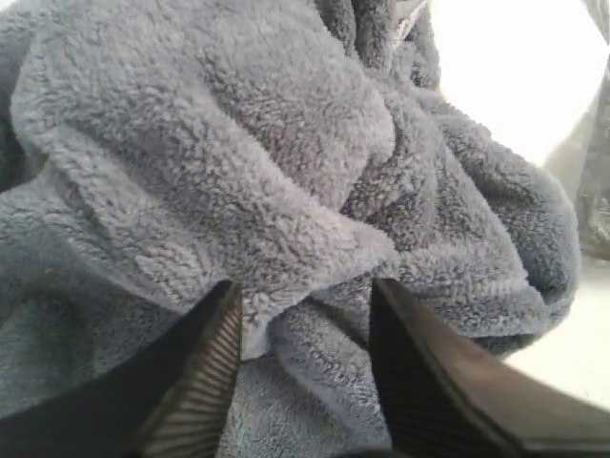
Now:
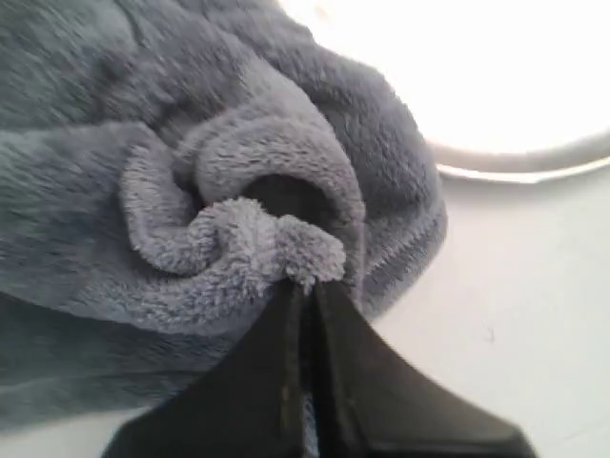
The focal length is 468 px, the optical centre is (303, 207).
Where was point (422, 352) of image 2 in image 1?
hidden
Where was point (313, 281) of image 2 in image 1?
moved
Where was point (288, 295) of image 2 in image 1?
on the gripper
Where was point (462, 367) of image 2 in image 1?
hidden
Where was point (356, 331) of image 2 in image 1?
on the gripper
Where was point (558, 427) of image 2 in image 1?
out of view
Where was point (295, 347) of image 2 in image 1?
on the gripper
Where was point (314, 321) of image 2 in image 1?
on the gripper
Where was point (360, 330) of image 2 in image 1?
on the gripper
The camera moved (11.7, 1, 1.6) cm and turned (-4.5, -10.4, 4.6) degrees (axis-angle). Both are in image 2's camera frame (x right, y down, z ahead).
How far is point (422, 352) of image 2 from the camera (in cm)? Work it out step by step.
Same point in image 1: hidden, so can't triangulate
Estimated depth ≈ 21.9 cm
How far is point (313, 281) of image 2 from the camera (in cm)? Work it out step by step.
Same point in image 1: it moved, so can't triangulate
Estimated depth ≈ 11.3 cm
